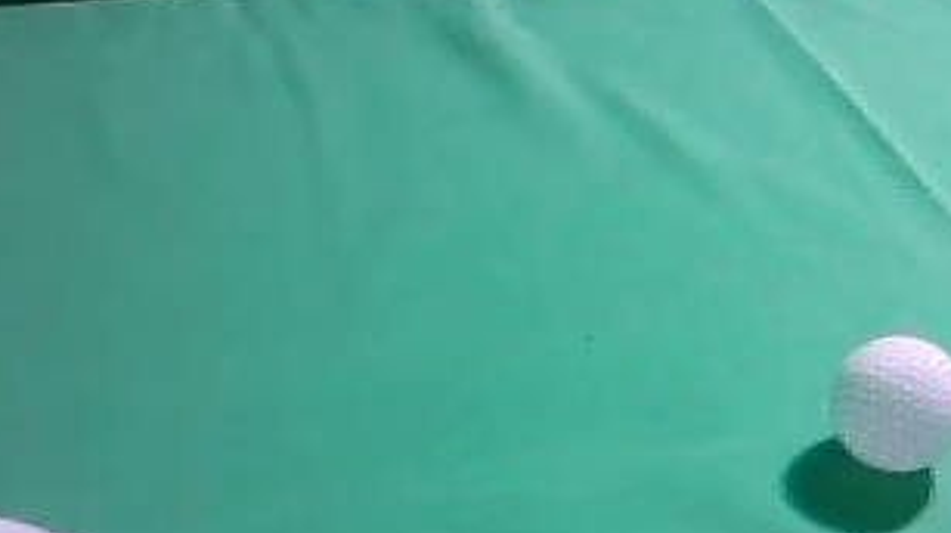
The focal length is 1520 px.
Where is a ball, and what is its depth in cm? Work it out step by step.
Position in the image: (906, 388)
Endpoints: (902, 336), (902, 469)
Span in the image = 469 - 336 = 133 px
Actual span ~ 3.6 cm
Depth = focal length * actual span / span in the image = 1520 * 3.6 / 133 = 41.1 cm
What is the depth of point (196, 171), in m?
0.513
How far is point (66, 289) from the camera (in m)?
0.459
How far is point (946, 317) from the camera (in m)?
0.481
